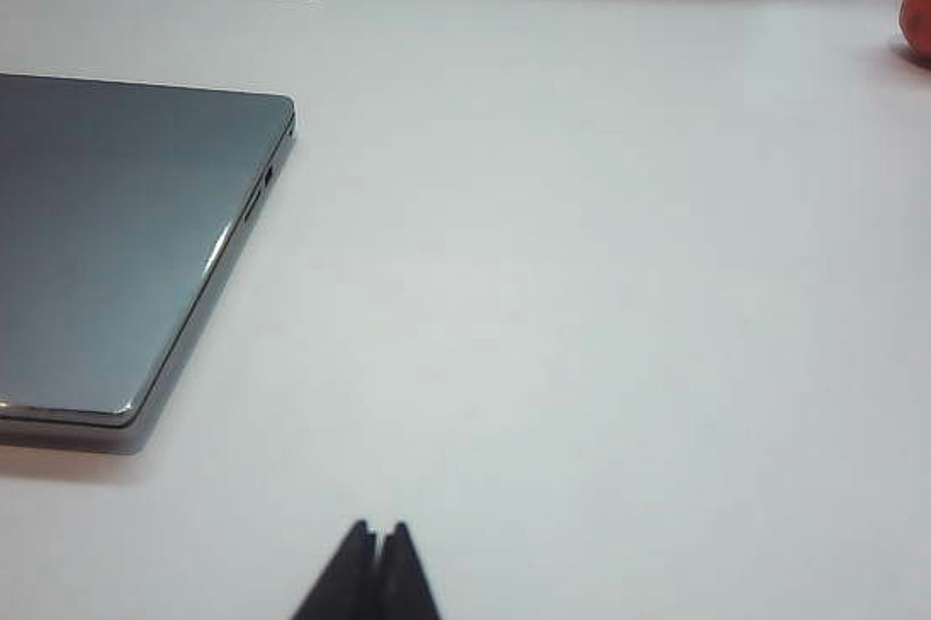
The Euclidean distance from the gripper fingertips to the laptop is 258 mm.
